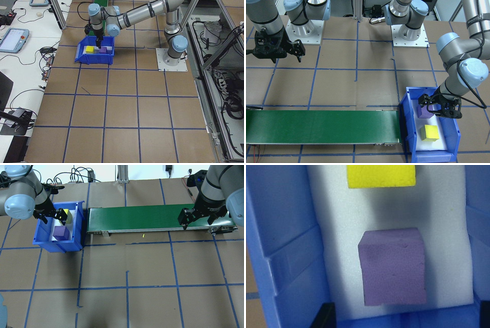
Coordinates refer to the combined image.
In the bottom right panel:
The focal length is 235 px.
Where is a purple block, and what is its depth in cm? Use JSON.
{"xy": [393, 265], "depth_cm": 21.5}
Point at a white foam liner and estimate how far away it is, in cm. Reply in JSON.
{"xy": [447, 253], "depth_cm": 27.5}
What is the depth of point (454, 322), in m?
0.265
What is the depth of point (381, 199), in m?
0.266
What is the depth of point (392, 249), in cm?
21.3
